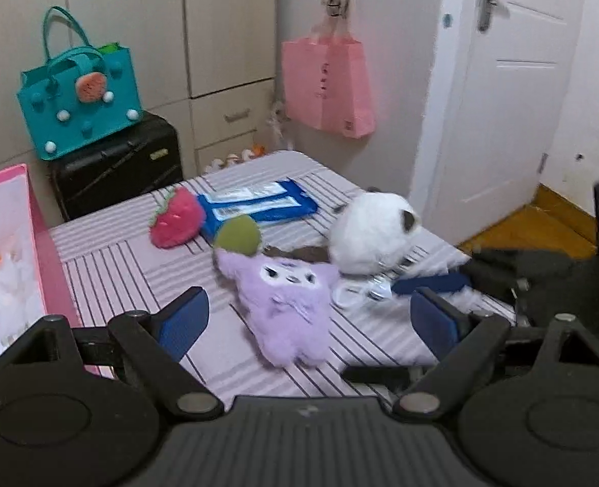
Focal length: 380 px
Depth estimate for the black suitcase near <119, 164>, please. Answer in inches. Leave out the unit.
33.2
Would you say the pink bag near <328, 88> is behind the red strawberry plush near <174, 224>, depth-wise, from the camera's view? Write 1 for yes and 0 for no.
1
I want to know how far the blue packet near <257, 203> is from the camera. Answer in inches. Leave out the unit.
16.2
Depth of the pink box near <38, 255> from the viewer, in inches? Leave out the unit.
8.0
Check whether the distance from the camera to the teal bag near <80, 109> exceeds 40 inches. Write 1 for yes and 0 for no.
0
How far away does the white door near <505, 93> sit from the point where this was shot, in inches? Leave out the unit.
39.4
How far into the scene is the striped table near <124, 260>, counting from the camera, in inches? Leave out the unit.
13.9
